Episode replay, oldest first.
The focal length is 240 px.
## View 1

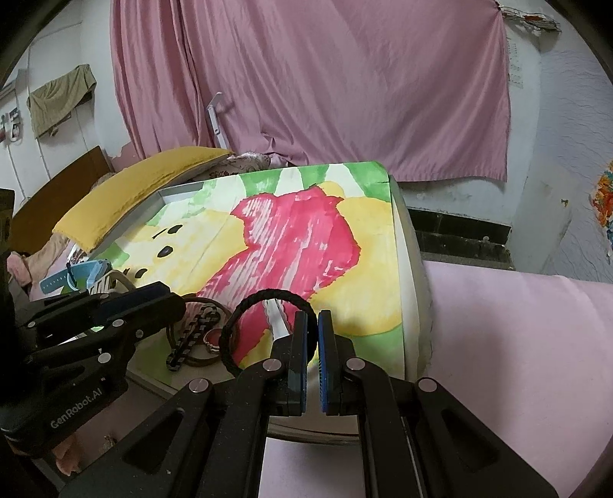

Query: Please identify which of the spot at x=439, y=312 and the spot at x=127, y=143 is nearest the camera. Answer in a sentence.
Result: That's the spot at x=439, y=312.
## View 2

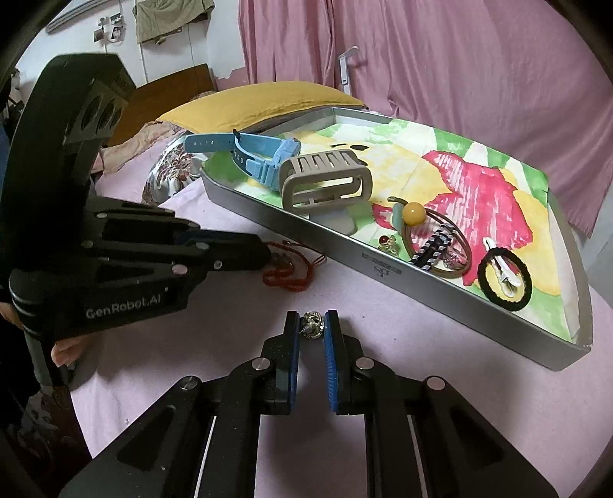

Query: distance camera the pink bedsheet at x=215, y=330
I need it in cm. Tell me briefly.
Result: Looks like 12.7 centimetres.
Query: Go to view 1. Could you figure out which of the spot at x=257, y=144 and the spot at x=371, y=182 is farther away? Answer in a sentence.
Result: My answer is the spot at x=257, y=144.
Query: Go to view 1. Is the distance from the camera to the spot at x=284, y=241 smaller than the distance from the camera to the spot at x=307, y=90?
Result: yes
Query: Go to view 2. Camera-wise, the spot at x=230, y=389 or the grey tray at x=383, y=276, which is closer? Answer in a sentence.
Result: The spot at x=230, y=389 sits closer.
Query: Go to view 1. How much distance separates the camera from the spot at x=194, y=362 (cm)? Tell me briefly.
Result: About 13.2 centimetres.
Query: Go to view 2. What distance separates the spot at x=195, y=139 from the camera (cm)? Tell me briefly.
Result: Somewhere near 17.9 centimetres.
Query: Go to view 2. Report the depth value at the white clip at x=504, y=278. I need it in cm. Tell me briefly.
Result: Estimated at 12.3 centimetres.
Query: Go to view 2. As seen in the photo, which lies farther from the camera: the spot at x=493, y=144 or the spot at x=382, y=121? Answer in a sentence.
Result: That's the spot at x=493, y=144.
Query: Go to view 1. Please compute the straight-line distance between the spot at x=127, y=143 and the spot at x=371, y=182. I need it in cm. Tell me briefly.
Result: approx 226.1 centimetres
